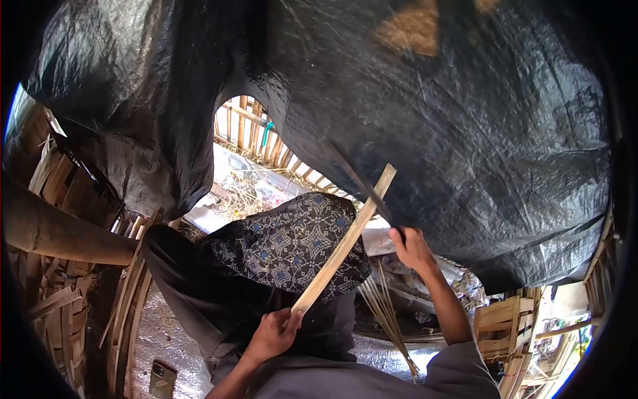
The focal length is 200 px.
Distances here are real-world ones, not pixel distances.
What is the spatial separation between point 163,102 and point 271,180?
3.168 ft

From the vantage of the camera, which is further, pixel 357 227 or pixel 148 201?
pixel 148 201

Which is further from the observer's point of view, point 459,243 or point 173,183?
point 459,243

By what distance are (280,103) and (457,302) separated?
2.379 ft

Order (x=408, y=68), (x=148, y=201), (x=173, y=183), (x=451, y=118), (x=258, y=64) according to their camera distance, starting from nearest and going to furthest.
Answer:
(x=408, y=68)
(x=451, y=118)
(x=173, y=183)
(x=258, y=64)
(x=148, y=201)

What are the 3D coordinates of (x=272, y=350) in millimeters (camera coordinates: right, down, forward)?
(-67, 248, 242)

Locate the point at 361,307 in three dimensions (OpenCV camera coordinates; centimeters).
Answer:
(28.7, 71.9, 109.6)

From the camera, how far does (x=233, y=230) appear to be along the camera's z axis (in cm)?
53.9

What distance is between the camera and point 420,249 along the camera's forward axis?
371 millimetres

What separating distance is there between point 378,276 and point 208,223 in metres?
1.03

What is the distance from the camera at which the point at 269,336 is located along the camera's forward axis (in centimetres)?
26.0

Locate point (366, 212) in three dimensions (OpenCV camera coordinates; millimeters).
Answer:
(102, 42, 393)

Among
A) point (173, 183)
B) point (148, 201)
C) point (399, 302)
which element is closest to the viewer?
point (173, 183)

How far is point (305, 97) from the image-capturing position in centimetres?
52.5

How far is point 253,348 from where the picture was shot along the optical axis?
0.25m

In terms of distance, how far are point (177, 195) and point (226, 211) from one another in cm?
53.1

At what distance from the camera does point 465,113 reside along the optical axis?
15.16 inches

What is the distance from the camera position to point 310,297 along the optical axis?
329 mm

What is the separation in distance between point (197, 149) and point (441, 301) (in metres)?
0.74

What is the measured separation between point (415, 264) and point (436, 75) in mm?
419

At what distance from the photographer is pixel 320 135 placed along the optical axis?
645 millimetres

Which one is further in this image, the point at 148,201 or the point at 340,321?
the point at 148,201

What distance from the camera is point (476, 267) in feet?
2.95
